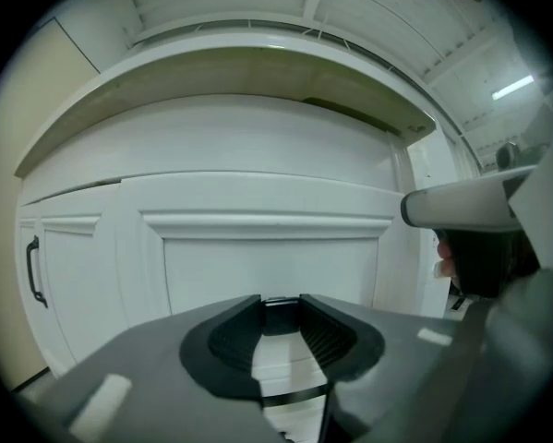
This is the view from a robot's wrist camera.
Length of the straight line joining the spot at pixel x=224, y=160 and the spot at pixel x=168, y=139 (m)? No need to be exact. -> About 0.06 metres.
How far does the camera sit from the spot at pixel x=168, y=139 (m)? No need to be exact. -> Maybe 0.10 metres.
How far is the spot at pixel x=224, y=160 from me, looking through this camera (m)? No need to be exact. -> 0.11 metres.
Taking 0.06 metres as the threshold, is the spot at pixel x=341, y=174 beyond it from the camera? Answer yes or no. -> yes
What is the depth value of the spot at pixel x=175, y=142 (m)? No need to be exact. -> The spot at pixel x=175, y=142 sits about 0.11 metres away.
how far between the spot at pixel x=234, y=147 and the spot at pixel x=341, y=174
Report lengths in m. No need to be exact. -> ~0.11 metres
